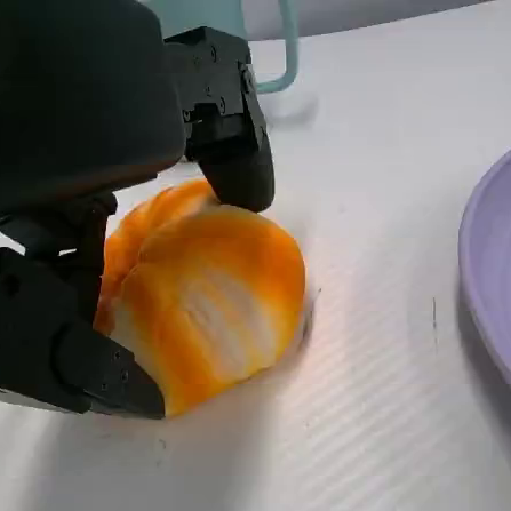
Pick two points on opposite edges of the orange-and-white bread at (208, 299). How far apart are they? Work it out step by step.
Physical span ≈ 7.6 cm
Endpoints: (135, 208), (264, 369)
Apparent span = √((264 − 135)² + (369 − 208)²) = 206 px
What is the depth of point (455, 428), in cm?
13.1
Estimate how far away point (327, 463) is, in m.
0.134
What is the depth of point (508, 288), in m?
0.151
